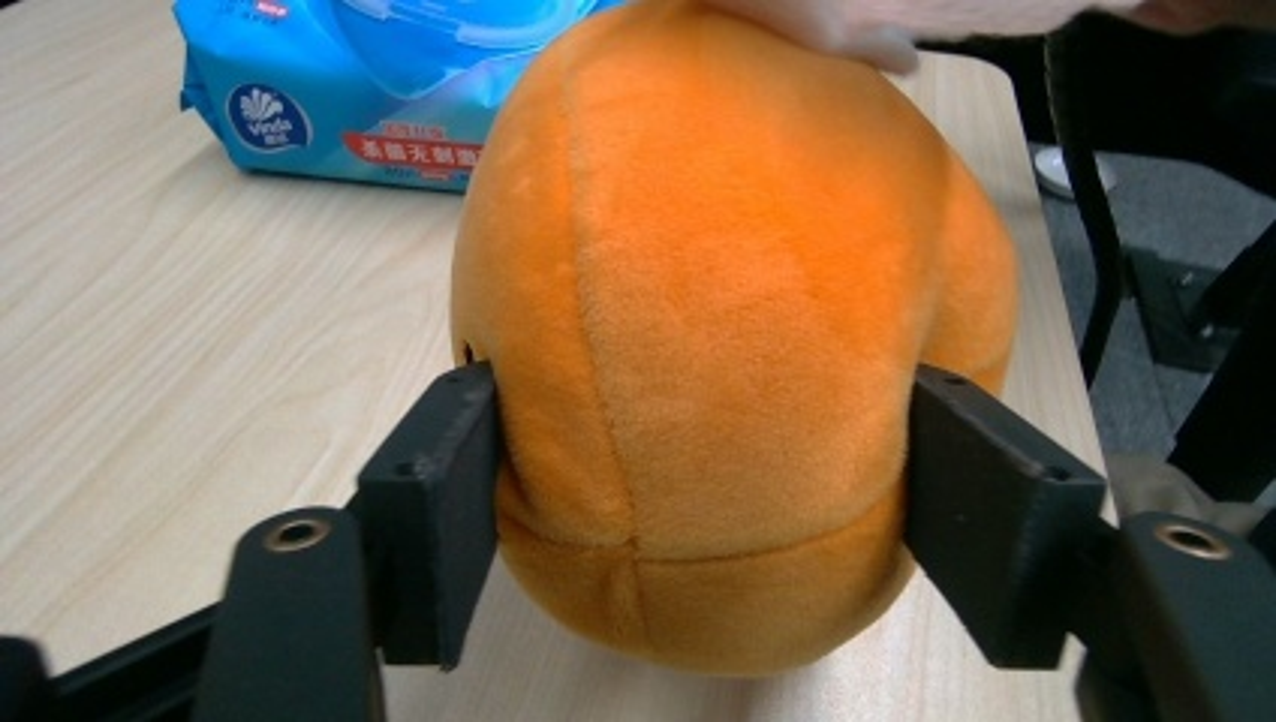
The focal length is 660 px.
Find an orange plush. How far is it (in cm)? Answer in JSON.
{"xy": [732, 245], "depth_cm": 7.9}
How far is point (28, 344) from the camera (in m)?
0.222
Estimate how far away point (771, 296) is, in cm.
7.9
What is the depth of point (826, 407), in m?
0.079
